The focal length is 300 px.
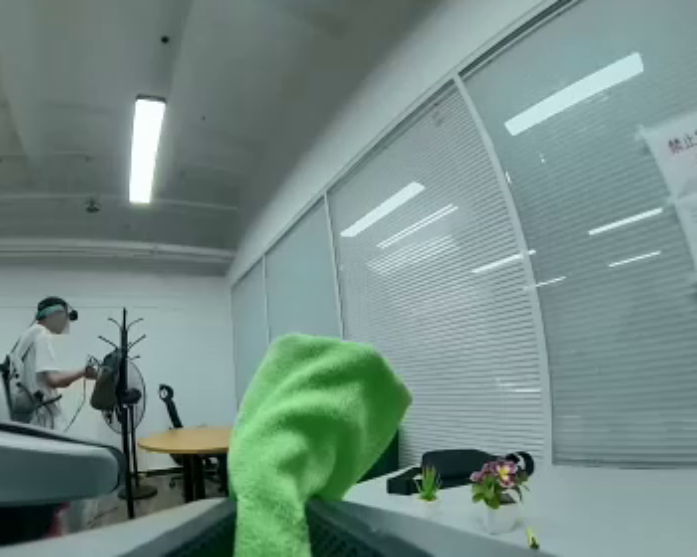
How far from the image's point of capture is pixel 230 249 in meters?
3.68

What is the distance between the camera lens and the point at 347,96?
205.6 centimetres

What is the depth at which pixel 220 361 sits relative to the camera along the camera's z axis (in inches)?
131.68

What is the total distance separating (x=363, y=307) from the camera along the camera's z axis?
174.0 cm

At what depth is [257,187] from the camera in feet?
10.45

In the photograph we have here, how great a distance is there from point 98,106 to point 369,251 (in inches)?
106.59

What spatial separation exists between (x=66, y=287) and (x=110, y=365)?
197.6cm

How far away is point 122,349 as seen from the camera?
170.6 centimetres

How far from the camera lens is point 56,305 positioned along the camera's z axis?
125.6 cm

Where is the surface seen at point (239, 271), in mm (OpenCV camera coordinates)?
(-1258, -114, 3406)

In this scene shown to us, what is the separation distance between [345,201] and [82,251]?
9.633ft

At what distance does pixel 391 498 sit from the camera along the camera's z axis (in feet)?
2.32

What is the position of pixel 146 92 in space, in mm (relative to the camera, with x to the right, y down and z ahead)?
(-1614, -1738, 2144)

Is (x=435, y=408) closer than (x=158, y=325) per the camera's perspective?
Yes

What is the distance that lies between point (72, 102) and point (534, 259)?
3.47m

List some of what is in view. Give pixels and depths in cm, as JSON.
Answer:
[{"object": "cloth", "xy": [291, 526], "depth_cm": 7.4}]

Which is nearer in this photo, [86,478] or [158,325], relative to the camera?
[86,478]

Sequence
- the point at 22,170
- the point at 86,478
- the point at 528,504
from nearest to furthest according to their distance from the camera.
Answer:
the point at 86,478 < the point at 528,504 < the point at 22,170
